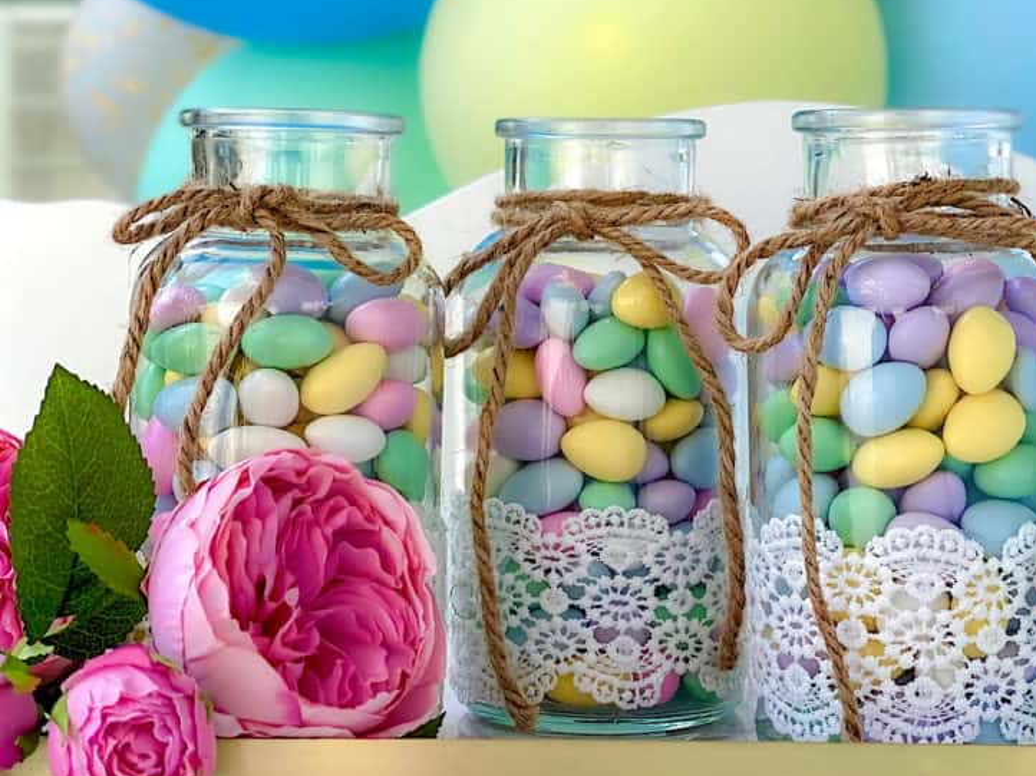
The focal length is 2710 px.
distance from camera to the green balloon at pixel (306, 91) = 155 centimeters.
